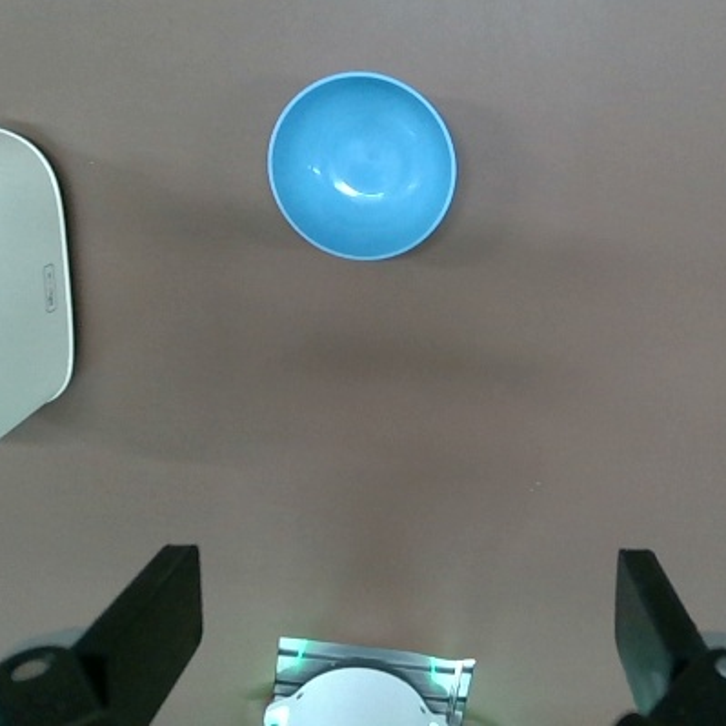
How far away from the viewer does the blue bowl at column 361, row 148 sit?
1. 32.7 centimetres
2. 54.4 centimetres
2. 54.4 centimetres
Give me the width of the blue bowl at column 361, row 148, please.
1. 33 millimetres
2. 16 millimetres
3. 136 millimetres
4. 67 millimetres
3. 136 millimetres
